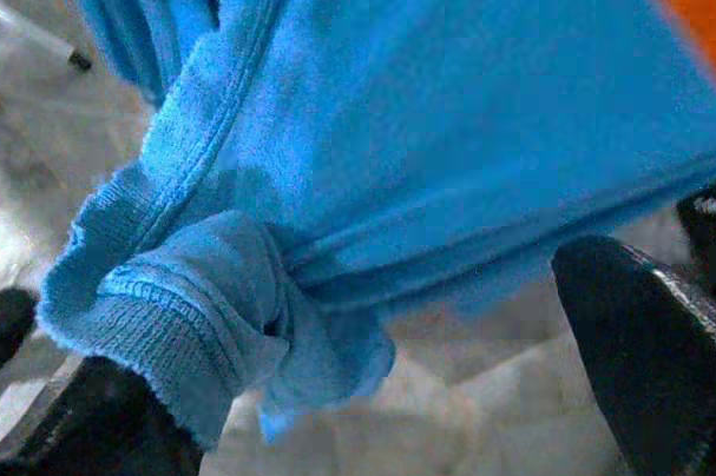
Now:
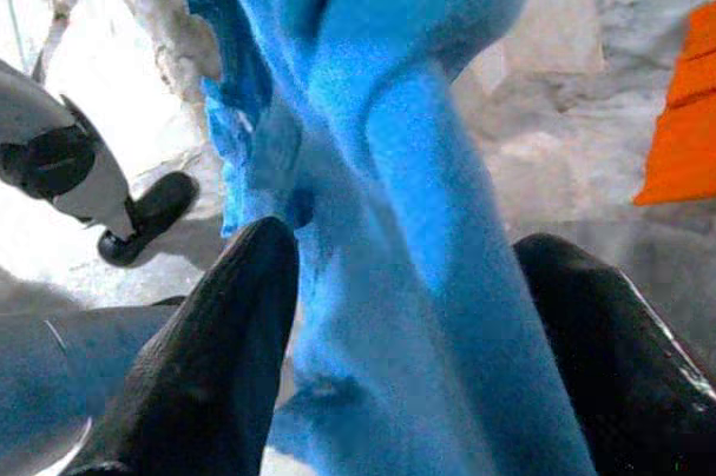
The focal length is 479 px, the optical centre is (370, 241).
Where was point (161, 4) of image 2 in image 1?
out of view
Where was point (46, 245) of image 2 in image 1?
out of view
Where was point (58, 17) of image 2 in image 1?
out of view
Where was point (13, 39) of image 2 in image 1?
out of view
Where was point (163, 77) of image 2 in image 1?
out of view
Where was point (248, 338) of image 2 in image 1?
on the gripper
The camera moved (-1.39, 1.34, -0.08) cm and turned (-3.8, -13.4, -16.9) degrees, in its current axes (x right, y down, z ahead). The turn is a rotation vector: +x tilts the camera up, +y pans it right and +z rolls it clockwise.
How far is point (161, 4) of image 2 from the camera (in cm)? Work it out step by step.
In image 1: out of view, so can't triangulate
Estimated depth ≈ 84.2 cm
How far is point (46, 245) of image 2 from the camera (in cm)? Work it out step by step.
In image 1: out of view, so can't triangulate
Estimated depth ≈ 77.8 cm
